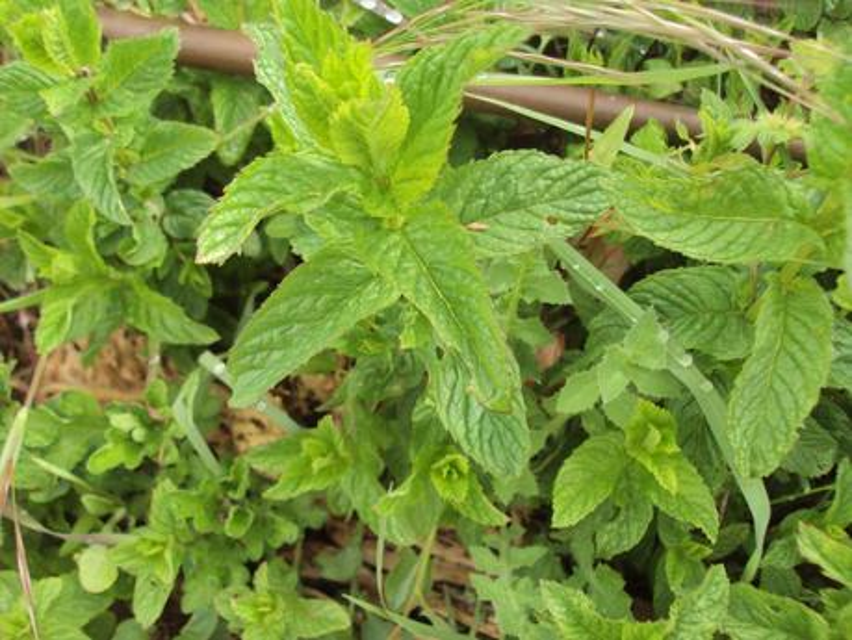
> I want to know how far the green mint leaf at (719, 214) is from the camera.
17.2 in
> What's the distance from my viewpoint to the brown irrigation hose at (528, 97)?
23.1 in
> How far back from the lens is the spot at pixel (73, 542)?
23.5 in
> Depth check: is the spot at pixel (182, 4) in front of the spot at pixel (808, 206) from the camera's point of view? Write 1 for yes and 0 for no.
0
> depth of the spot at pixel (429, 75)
17.0 in
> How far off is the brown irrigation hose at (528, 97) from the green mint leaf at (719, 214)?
6.5 in
